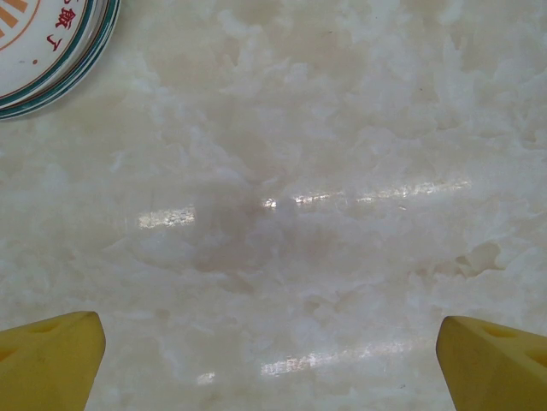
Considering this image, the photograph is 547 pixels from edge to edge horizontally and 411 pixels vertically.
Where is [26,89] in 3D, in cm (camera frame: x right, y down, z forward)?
(-15.6, -7.7, 21.5)

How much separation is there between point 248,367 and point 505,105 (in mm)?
303

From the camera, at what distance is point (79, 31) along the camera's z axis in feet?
0.70

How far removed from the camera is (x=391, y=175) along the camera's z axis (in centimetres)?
27.2

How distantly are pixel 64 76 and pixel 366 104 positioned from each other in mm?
217

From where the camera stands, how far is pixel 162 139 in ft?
0.84

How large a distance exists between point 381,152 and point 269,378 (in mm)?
208

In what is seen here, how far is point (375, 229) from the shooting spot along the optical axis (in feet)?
0.90

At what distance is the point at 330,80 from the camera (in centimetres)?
26.1

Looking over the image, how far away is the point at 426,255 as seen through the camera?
0.28 m

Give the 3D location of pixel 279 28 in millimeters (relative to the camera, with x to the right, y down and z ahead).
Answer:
(9, -137, 255)

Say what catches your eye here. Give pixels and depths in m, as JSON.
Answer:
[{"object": "round plate", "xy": [43, 34], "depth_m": 0.215}, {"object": "table", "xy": [299, 171], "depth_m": 0.266}]

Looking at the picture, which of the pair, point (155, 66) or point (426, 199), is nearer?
point (155, 66)

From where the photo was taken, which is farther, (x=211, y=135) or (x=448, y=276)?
(x=448, y=276)

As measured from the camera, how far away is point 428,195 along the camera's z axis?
0.28 meters

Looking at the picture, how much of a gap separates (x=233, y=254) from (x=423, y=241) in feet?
0.52

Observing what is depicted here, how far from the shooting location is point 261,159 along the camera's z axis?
26.3 centimetres
